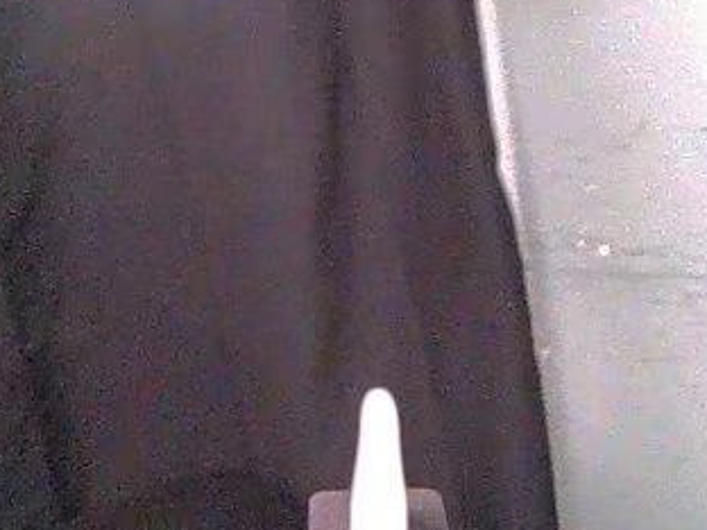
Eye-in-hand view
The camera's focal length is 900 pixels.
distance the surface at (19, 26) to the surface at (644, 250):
591 mm.
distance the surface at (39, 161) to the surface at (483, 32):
449 mm.
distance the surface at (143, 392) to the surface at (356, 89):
365 mm.
